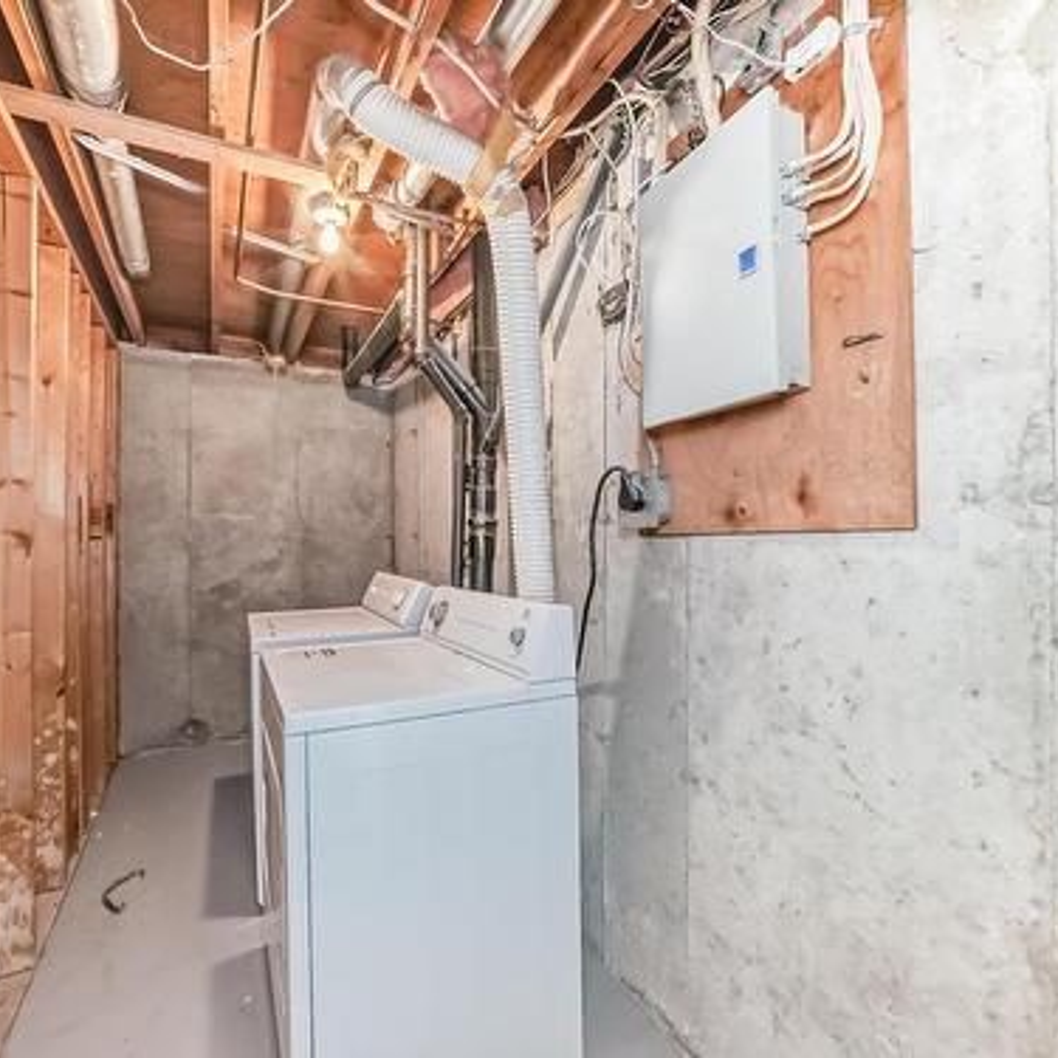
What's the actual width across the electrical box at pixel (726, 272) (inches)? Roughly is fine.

I'd put it at 12 inches.

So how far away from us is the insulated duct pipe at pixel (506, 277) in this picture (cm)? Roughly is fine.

Around 160 centimeters.

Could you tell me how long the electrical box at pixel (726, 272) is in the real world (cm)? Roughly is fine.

Probably 60 centimeters.

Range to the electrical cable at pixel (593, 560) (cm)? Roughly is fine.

Approximately 180 centimeters.

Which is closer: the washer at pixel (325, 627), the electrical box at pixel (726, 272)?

The electrical box, I think.

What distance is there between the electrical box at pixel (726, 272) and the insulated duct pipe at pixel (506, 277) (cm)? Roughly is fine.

It comes to 47 centimeters.

